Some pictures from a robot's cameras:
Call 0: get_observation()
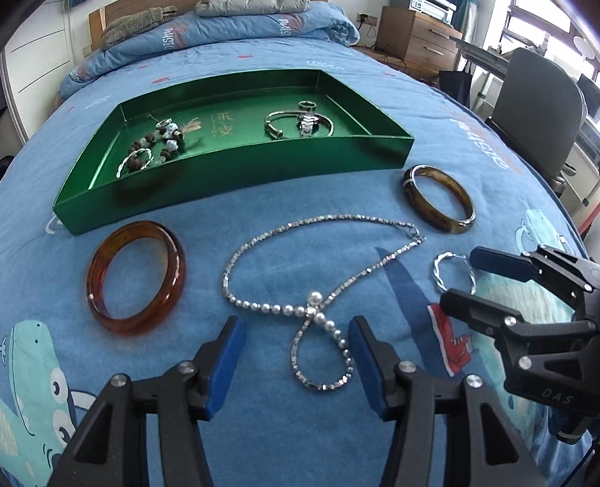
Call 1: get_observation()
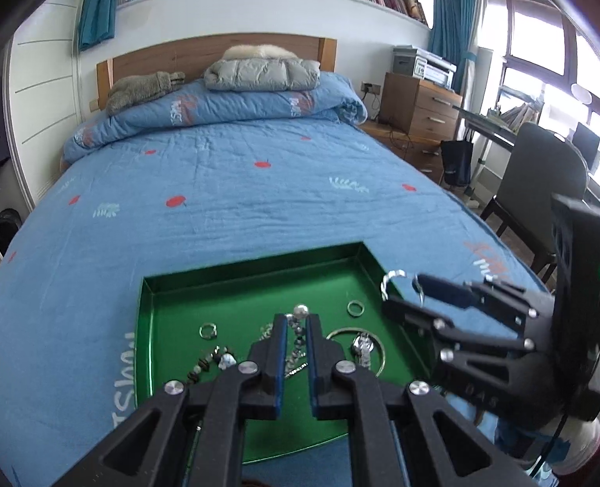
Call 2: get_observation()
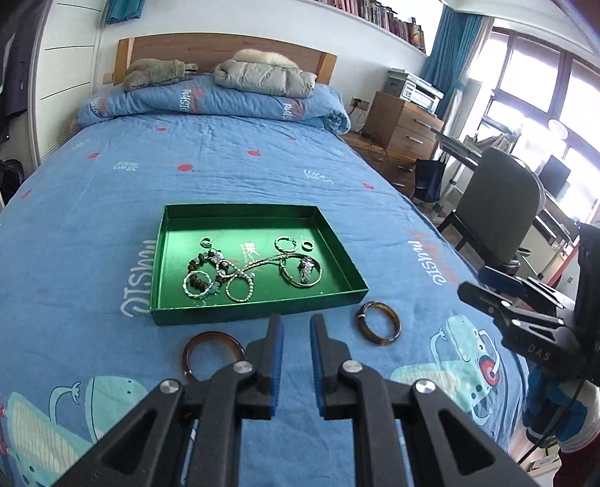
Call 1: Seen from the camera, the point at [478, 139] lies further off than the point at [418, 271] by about 104cm.
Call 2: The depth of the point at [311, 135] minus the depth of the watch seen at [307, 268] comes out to 76cm.
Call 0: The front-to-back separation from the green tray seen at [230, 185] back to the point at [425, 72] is 105cm.
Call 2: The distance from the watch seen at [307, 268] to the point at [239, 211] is 17cm.
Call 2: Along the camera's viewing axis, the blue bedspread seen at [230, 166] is 62cm out.
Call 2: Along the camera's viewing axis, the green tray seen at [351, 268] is 38cm out.
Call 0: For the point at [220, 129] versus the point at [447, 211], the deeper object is the point at [220, 129].
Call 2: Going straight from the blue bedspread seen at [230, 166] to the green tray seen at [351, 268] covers 44cm.
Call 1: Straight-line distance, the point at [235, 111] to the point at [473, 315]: 109cm.
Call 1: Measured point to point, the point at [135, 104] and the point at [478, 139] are 225cm apart.
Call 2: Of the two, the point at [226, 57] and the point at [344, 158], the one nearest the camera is the point at [344, 158].
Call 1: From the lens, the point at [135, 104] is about 77cm away.
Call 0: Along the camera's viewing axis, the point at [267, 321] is 12cm out.
